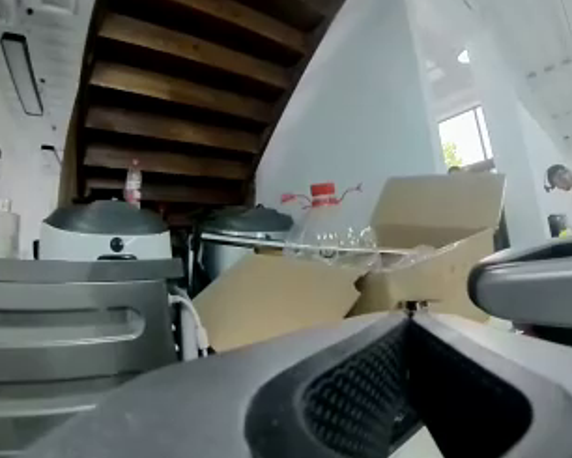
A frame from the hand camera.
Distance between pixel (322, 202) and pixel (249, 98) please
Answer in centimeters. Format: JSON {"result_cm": 145}
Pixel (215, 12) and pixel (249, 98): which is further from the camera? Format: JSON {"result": "pixel (249, 98)"}
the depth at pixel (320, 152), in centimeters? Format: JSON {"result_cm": 170}
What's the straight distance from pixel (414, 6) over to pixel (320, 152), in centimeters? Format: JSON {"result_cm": 103}
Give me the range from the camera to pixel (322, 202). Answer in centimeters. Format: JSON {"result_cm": 72}
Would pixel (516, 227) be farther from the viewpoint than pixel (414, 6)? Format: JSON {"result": true}
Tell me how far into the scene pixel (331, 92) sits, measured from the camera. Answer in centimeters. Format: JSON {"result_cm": 160}
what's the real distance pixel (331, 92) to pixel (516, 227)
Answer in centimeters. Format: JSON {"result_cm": 150}
